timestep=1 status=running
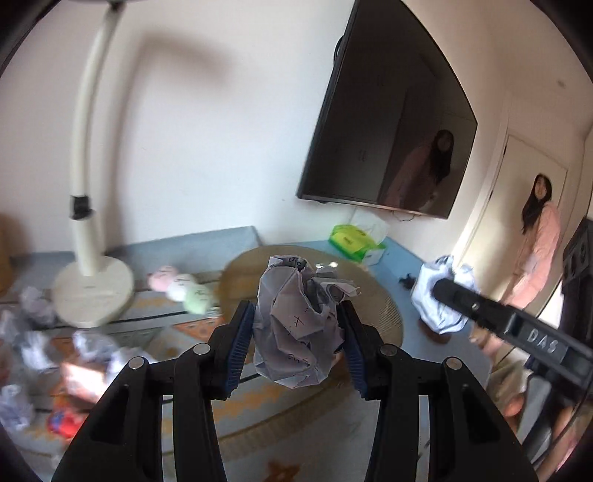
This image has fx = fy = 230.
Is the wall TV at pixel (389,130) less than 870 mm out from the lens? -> Yes.
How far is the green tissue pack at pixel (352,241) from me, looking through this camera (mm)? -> 588
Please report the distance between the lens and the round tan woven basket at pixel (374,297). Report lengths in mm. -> 352
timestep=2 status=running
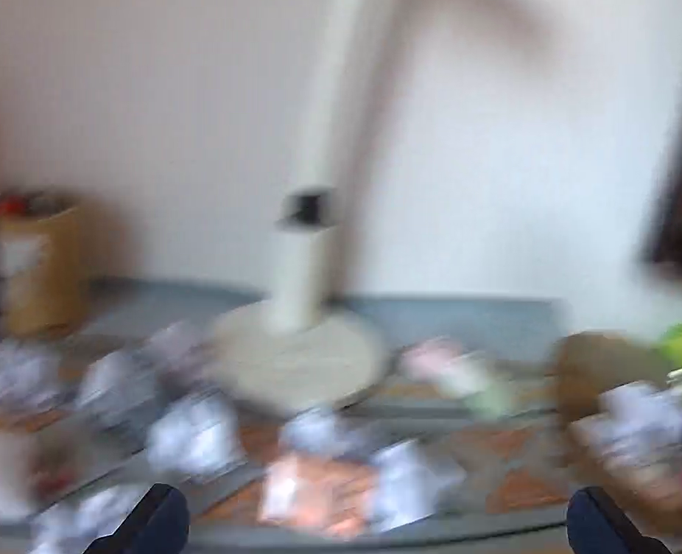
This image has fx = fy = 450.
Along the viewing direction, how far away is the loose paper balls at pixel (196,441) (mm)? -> 246
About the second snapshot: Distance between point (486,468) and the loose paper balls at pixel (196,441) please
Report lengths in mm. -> 218
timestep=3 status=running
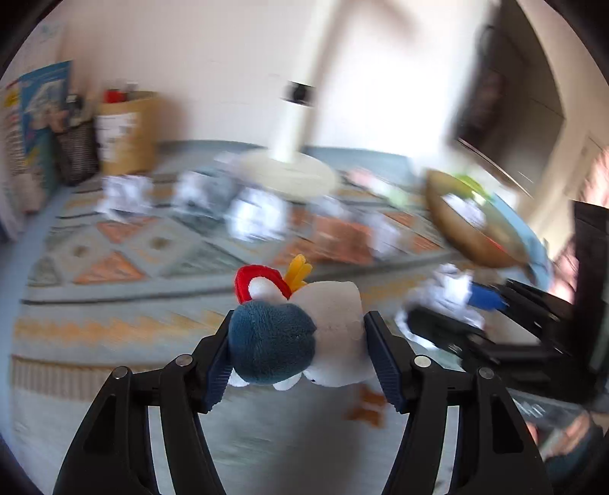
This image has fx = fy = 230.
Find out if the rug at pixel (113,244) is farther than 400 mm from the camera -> No.
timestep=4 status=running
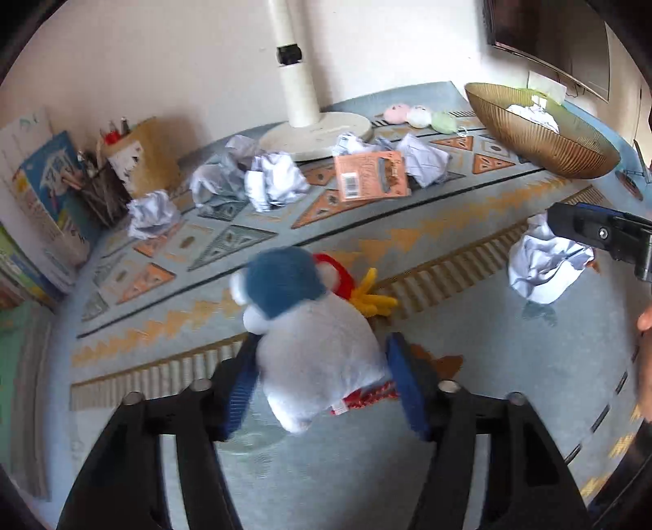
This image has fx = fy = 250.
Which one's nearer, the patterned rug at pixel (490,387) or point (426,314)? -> patterned rug at pixel (490,387)
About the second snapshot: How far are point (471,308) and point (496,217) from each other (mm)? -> 111
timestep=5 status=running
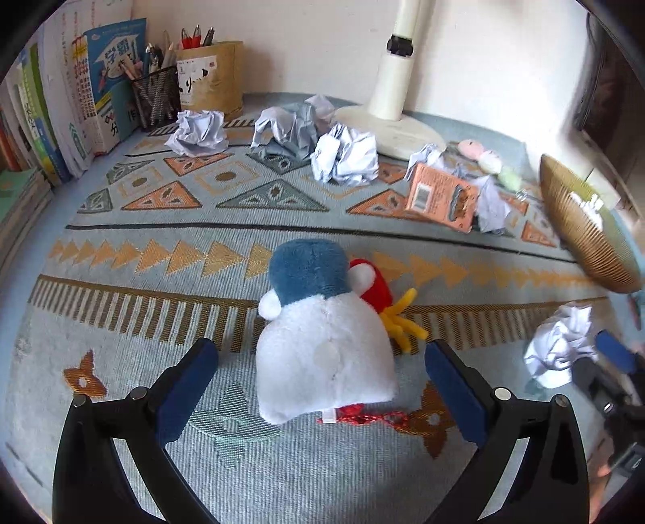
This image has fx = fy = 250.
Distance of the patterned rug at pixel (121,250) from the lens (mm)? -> 140
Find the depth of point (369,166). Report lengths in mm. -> 177
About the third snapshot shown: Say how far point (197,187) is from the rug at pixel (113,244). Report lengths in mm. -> 108
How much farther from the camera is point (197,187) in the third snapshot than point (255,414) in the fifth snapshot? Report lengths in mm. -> 102
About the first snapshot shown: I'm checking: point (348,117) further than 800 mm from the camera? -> No.
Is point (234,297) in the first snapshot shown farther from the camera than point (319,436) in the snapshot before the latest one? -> Yes.
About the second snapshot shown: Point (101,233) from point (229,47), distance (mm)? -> 221
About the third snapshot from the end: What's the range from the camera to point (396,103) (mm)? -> 392
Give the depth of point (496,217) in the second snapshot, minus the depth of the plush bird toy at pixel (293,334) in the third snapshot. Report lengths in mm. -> 397
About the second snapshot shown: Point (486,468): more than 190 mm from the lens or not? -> Yes.
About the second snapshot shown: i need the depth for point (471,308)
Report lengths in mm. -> 514
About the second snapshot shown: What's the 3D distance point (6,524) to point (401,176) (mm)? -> 444
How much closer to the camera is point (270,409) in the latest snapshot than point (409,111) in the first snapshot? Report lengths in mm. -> 337
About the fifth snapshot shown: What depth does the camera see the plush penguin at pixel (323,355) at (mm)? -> 82
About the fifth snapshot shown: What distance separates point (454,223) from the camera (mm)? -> 170
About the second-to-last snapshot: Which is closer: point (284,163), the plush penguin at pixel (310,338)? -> plush penguin at pixel (310,338)
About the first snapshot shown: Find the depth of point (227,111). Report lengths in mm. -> 324
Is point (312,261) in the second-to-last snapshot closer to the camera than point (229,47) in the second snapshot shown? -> Yes.
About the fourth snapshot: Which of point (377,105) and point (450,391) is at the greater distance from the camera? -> point (377,105)
